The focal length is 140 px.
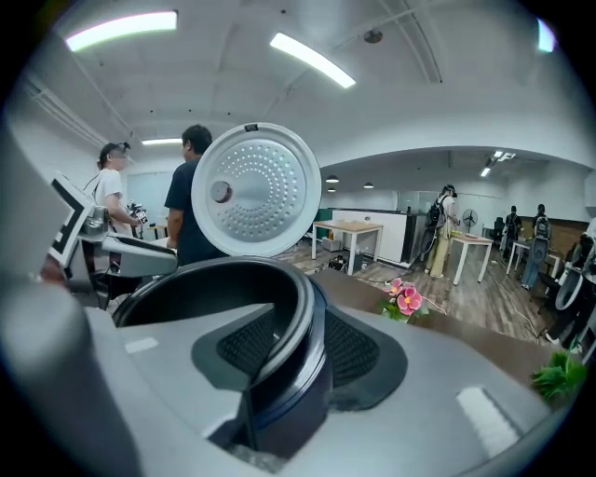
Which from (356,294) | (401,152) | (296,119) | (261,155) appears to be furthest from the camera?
(296,119)

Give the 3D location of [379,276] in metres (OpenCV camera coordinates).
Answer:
(1.221, 0.621, 1.987)

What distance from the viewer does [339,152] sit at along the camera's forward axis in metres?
2.954

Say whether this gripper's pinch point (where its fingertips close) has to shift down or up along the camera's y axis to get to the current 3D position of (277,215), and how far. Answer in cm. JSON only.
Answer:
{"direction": "up", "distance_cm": 9.2}

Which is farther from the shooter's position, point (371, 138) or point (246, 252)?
point (371, 138)

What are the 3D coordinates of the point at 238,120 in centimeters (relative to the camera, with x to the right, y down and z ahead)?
(-178.2, -331.3, 314.7)

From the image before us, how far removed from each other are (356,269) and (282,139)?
2256mm

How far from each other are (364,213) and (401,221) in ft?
2.357

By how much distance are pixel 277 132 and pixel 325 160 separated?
366.4 cm

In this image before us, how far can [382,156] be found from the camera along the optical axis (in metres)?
2.283

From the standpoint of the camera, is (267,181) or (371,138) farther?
(371,138)

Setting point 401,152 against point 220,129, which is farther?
point 220,129

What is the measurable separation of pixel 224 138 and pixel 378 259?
2.939 m

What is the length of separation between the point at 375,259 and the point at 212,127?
18.359ft

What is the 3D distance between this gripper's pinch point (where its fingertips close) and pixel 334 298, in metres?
0.413

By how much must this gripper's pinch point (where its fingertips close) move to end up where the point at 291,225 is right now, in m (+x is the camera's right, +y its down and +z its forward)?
(-0.010, -0.073, 0.152)

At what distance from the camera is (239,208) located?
26.0 cm

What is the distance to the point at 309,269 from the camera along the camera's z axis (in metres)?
2.305

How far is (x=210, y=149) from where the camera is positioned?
0.230m

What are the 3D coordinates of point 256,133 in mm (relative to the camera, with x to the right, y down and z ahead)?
(-87, -201, 232)

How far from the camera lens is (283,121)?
11.036ft

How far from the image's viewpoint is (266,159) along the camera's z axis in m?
0.244

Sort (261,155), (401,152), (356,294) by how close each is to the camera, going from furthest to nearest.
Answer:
(401,152) > (356,294) > (261,155)

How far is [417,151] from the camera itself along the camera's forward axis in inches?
68.72

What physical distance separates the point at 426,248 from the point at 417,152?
1650mm

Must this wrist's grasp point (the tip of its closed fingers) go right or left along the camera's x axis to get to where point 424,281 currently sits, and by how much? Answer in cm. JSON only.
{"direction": "right", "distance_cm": 187.5}

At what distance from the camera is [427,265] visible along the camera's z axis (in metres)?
1.928
